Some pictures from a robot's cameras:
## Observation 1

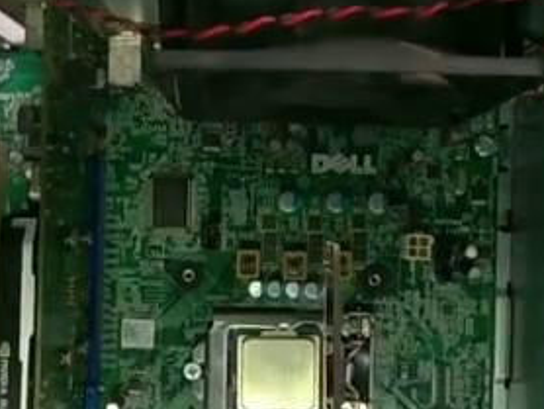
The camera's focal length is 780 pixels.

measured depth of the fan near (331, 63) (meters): 0.172
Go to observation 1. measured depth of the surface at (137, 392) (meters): 0.312
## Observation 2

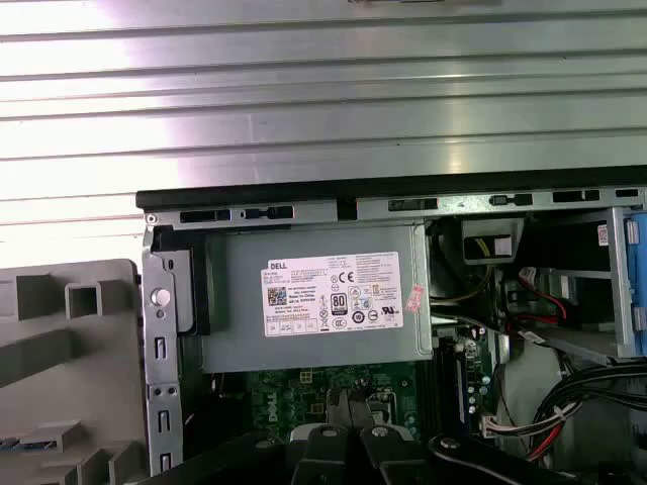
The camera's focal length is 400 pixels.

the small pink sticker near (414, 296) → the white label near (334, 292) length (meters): 0.045
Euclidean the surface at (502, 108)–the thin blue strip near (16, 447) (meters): 0.540
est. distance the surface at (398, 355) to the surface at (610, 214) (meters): 0.146
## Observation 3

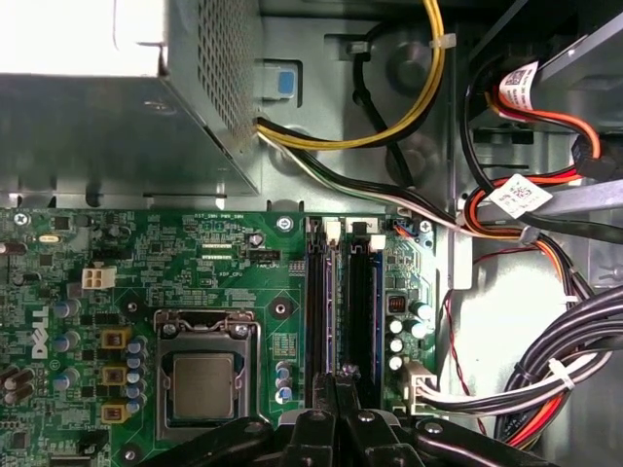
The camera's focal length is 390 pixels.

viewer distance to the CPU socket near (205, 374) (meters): 0.191
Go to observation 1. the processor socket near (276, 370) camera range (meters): 0.308
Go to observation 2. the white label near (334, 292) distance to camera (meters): 0.224
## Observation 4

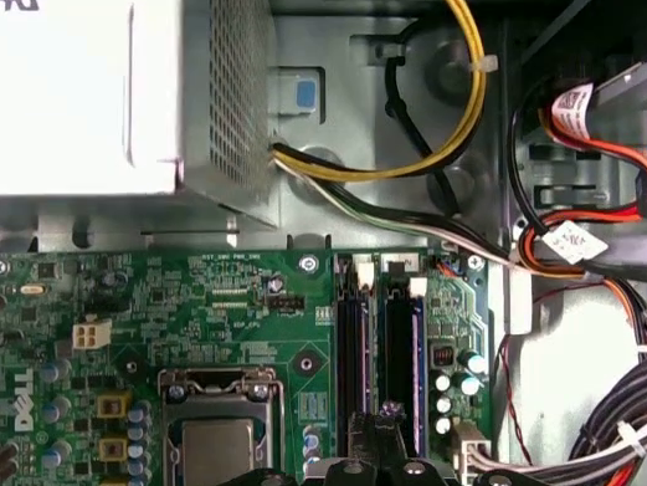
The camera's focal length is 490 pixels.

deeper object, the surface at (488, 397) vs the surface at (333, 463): surface at (488, 397)
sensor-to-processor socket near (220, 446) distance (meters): 0.209
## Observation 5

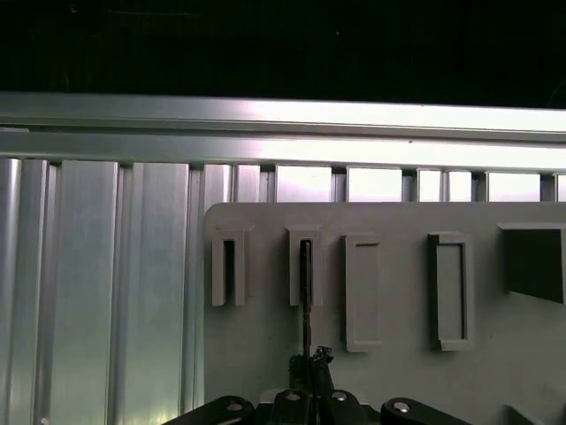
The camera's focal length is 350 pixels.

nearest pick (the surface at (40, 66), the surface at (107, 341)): surface at (107, 341)
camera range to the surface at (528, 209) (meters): 0.191
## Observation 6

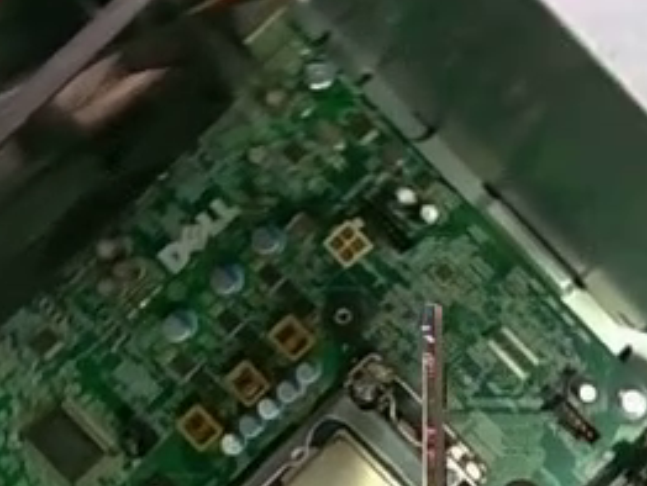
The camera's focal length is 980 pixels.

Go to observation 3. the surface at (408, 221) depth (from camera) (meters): 0.199
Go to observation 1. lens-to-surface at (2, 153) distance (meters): 0.306
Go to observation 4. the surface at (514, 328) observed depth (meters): 0.220
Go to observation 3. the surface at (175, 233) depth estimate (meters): 0.198
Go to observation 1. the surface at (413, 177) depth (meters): 0.317
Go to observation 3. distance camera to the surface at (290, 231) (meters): 0.199
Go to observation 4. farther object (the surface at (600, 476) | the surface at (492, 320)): surface at (492, 320)
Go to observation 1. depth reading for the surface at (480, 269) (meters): 0.316
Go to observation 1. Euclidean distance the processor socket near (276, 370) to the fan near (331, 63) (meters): 0.168
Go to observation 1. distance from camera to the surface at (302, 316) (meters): 0.310
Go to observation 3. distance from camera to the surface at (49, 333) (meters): 0.194
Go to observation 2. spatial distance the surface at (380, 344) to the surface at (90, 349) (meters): 0.289
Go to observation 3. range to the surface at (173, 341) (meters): 0.192
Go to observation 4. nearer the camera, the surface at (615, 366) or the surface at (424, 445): surface at (424, 445)
